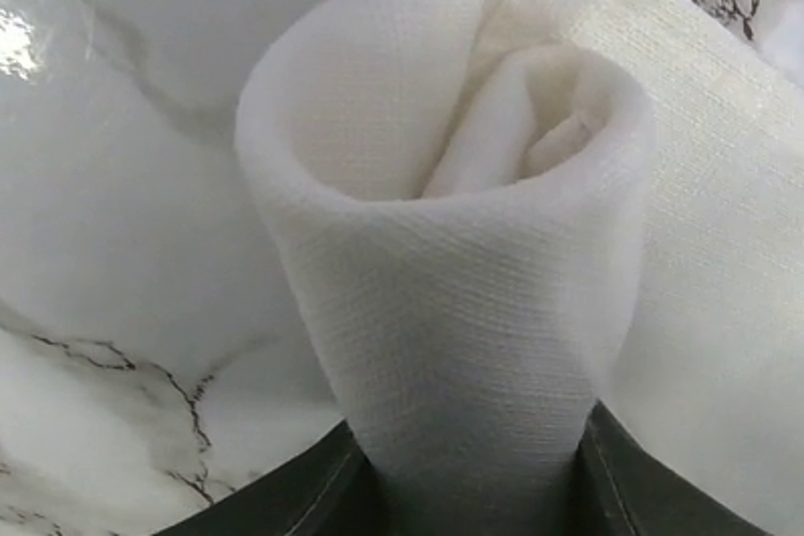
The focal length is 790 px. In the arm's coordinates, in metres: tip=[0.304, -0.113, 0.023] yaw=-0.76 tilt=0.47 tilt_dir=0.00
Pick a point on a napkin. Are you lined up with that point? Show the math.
Napkin: pixel (474, 260)
Where the gripper would land: (485, 409)
Error right in the picture ~ -0.011 m
Error up in the picture ~ 0.053 m
Picture right, in the arm's axes = (cos(yaw), sin(yaw)) = (cos(-0.76), sin(-0.76)) = (0.725, -0.689)
Picture up, in the arm's axes = (-sin(yaw), cos(yaw)) = (0.689, 0.725)
Move = error right * picture right + error up * picture up = -0.011 * (0.725, -0.689) + 0.053 * (0.689, 0.725) = (0.029, 0.046) m
Goal = tip + move = (0.304, -0.113) + (0.029, 0.046) = (0.333, -0.067) m
Distance to move = sqrt(0.029**2 + 0.046**2) = 0.054 m
Lined up (within 0.02 m)? 0.054 >= 0.02, so no
